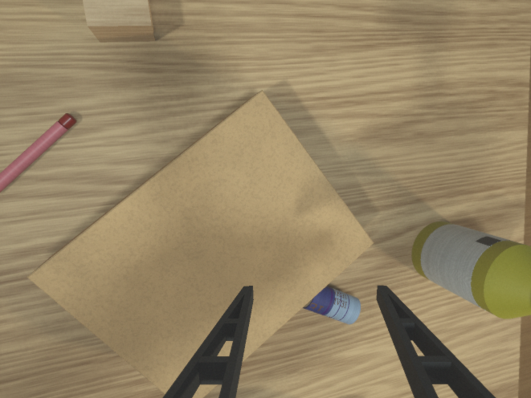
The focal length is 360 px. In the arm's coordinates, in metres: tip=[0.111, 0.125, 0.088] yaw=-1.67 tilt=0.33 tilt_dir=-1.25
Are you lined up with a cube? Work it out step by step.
Cube: at (118, 14)
Going straight down, the gripper lands at: (269, 243)
Error right in the image ≈ -0.092 m
Error up in the image ≈ 0.155 m
Image right, in the arm's axes = (cos(yaw), sin(yaw)) = (cos(-1.67), sin(-1.67)) = (-0.099, -0.995)
Image up, in the arm's axes = (-sin(yaw), cos(yaw)) = (0.995, -0.099)
Move = error right × image right + error up × image up = -0.092 × (-0.099, -0.995) + 0.155 × (0.995, -0.099) = (0.163, 0.076) m
Goal = tip + move = (0.111, 0.125) + (0.163, 0.076) = (0.274, 0.201) m
Distance to move = √(0.163² + 0.076²) = 0.180 m
Lined up (within 0.02 m)? 0.180 ≥ 0.02, so no
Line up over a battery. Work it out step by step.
Battery: at (335, 305)
Going straight down, the gripper lands at: (269, 243)
Error right in the image ≈ 0.064 m
Error up in the image ≈ -0.069 m
Image right, in the arm's axes = (cos(yaw), sin(yaw)) = (cos(-1.67), sin(-1.67)) = (-0.099, -0.995)
Image up, in the arm's axes = (-sin(yaw), cos(yaw)) = (0.995, -0.099)
Move = error right × image right + error up × image up = 0.064 × (-0.099, -0.995) + (-0.069) × (0.995, -0.099) = (-0.075, -0.057) m
Goal = tip + move = (0.111, 0.125) + (-0.075, -0.057) = (0.036, 0.068) m
Distance to move = √((-0.075)² + (-0.057)²) = 0.094 m
Lined up before moving (within 0.02 m)? 0.094 ≥ 0.02, so no
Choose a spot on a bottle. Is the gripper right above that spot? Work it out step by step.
Bottle: at (493, 273)
Going straight down, the gripper lands at: (269, 243)
Error right in the image ≈ 0.163 m
Error up in the image ≈ -0.027 m
Image right, in the arm's axes = (cos(yaw), sin(yaw)) = (cos(-1.67), sin(-1.67)) = (-0.099, -0.995)
Image up, in the arm's axes = (-sin(yaw), cos(yaw)) = (0.995, -0.099)
Move = error right × image right + error up × image up = 0.163 × (-0.099, -0.995) + (-0.027) × (0.995, -0.099) = (-0.043, -0.160) m
Goal = tip + move = (0.111, 0.125) + (-0.043, -0.160) = (0.068, -0.035) m
Distance to move = √((-0.043)² + (-0.160)²) = 0.166 m
Lined up (within 0.02 m)? 0.166 ≥ 0.02, so no
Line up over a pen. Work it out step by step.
Pen: at (36, 150)
Going straight down, the gripper lands at: (269, 243)
Error right in the image ≈ -0.156 m
Error up in the image ≈ 0.070 m
Image right, in the arm's axes = (cos(yaw), sin(yaw)) = (cos(-1.67), sin(-1.67)) = (-0.099, -0.995)
Image up, in the arm's axes = (-sin(yaw), cos(yaw)) = (0.995, -0.099)
Move = error right × image right + error up × image up = -0.156 × (-0.099, -0.995) + 0.070 × (0.995, -0.099) = (0.085, 0.148) m
Goal = tip + move = (0.111, 0.125) + (0.085, 0.148) = (0.196, 0.273) m
Distance to move = √(0.085² + 0.148²) = 0.171 m
Lined up before moving (within 0.02 m)? 0.171 ≥ 0.02, so no
